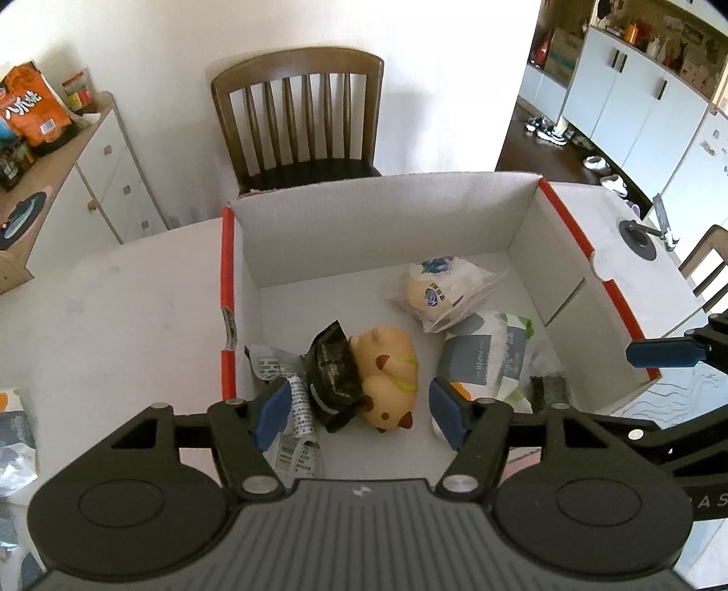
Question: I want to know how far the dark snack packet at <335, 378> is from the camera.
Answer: 23 cm

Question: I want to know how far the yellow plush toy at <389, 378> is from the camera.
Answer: 23 cm

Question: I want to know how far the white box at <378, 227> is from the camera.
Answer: 29 cm

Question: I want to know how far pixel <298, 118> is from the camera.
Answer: 86 cm

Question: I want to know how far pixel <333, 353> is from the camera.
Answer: 24 cm

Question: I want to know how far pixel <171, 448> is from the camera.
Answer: 7 cm

